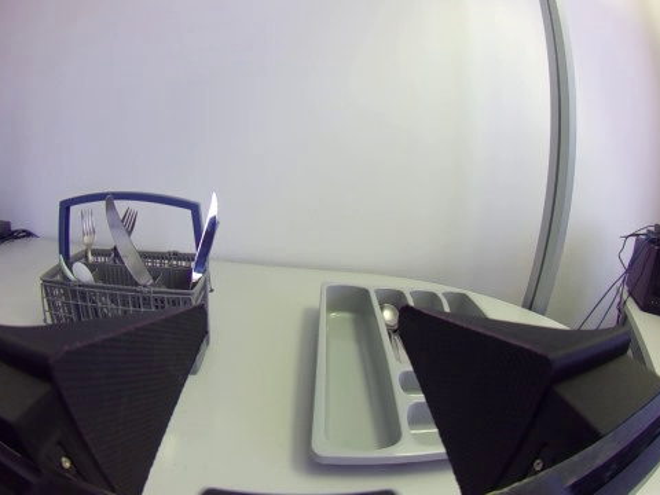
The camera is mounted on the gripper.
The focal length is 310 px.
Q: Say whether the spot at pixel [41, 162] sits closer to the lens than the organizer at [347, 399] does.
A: no
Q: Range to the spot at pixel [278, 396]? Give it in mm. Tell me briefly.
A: Maybe 336mm.
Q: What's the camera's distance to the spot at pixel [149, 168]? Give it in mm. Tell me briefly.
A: Close to 730mm.
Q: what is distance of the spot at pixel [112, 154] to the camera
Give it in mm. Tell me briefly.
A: Approximately 708mm.
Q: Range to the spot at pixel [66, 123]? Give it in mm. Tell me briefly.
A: The spot at pixel [66, 123] sits about 661mm away.
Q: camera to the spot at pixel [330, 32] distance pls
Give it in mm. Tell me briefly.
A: It's roughly 668mm from the lens.
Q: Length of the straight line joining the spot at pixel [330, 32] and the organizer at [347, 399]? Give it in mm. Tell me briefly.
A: I get 803mm.
